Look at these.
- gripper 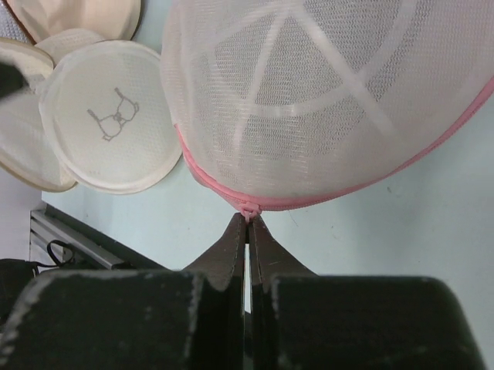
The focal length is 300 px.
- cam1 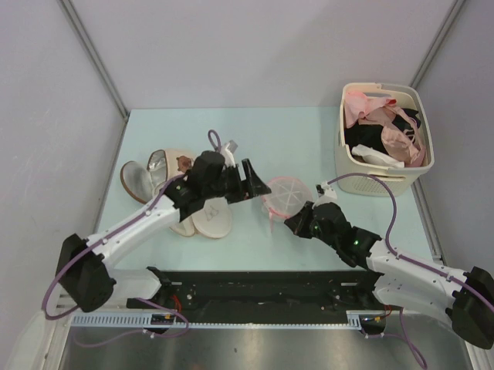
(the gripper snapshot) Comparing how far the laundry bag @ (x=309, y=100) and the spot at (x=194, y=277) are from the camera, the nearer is the spot at (x=194, y=277).
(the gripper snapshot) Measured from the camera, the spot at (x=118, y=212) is 43.1 centimeters away.
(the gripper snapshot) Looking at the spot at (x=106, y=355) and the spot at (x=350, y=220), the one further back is the spot at (x=350, y=220).
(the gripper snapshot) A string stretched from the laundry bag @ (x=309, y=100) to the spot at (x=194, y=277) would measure 9.3 centimeters.
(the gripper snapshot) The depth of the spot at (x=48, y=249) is 48.8 centimeters.
